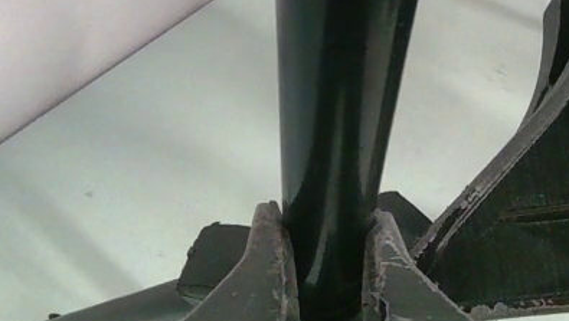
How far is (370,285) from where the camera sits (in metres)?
0.098

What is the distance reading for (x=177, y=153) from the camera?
0.489 metres

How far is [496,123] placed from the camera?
0.503m

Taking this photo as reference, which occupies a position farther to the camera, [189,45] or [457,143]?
[189,45]

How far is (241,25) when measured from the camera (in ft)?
1.862

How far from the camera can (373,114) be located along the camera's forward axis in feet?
0.299

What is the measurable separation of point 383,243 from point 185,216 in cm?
35.5

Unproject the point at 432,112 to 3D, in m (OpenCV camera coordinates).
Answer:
(0.126, -0.040, 0.510)

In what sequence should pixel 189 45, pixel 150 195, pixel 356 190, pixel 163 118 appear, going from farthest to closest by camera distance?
pixel 189 45, pixel 163 118, pixel 150 195, pixel 356 190

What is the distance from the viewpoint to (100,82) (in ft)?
1.732

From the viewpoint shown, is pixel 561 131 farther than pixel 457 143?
No

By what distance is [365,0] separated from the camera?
2.92 inches

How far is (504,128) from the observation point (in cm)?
50.1

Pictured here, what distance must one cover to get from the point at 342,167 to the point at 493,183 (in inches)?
2.56

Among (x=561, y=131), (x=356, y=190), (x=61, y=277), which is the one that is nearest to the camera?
(x=356, y=190)

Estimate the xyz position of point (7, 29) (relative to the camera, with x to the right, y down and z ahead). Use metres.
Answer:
(-0.191, -0.092, 0.449)

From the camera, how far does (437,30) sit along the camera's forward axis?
0.566 m

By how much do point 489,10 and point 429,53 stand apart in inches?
3.49

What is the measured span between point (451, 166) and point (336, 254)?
389 mm

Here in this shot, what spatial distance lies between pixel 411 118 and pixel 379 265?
0.415 m

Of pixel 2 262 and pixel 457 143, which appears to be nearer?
pixel 2 262

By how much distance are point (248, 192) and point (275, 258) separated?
36.3 centimetres

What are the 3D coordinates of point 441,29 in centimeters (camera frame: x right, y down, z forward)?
(14.8, -12.3, 56.7)
